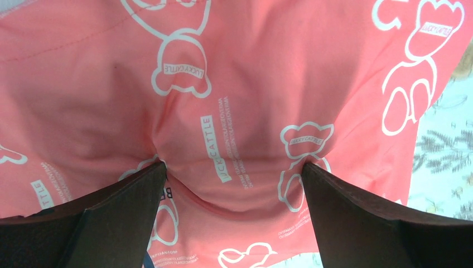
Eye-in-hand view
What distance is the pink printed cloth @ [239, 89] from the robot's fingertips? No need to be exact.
5 centimeters
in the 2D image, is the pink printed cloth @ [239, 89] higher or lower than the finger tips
higher
